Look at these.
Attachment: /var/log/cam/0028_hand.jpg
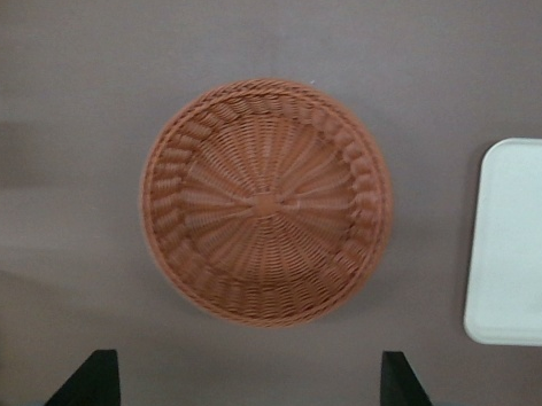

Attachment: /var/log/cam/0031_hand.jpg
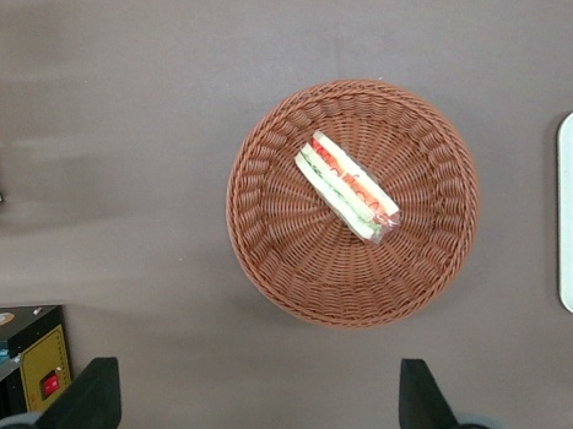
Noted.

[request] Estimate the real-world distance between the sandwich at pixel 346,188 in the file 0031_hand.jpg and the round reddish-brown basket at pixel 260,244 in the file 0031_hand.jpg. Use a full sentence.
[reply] The segment joining the sandwich at pixel 346,188 in the file 0031_hand.jpg and the round reddish-brown basket at pixel 260,244 in the file 0031_hand.jpg has a length of 146 millimeters.
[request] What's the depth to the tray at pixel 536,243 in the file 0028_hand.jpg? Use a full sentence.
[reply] Seen from the camera, the tray at pixel 536,243 in the file 0028_hand.jpg lies at a depth of 547 millimeters.
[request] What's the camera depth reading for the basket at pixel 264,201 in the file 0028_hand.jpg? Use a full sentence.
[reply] The distance from the camera to the basket at pixel 264,201 in the file 0028_hand.jpg is 555 millimeters.
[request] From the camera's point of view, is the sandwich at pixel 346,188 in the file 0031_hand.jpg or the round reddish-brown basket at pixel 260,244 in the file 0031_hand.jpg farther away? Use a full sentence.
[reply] In terms of distance to the camera, between the round reddish-brown basket at pixel 260,244 in the file 0031_hand.jpg and the sandwich at pixel 346,188 in the file 0031_hand.jpg the larger belongs to the round reddish-brown basket.
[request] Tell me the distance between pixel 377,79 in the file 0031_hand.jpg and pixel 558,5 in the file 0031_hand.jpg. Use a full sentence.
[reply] The direct distance between pixel 377,79 in the file 0031_hand.jpg and pixel 558,5 in the file 0031_hand.jpg works out to 228 millimeters.
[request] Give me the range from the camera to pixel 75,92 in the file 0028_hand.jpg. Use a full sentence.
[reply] Relative to the camera, pixel 75,92 in the file 0028_hand.jpg sits at a depth of 566 millimeters.
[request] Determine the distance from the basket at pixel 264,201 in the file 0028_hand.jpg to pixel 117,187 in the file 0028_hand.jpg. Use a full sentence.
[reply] The basket at pixel 264,201 in the file 0028_hand.jpg and pixel 117,187 in the file 0028_hand.jpg sit about 193 millimeters from each other.
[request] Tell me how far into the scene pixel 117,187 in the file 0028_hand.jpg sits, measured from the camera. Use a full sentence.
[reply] Pixel 117,187 in the file 0028_hand.jpg sits 582 millimeters from the camera.
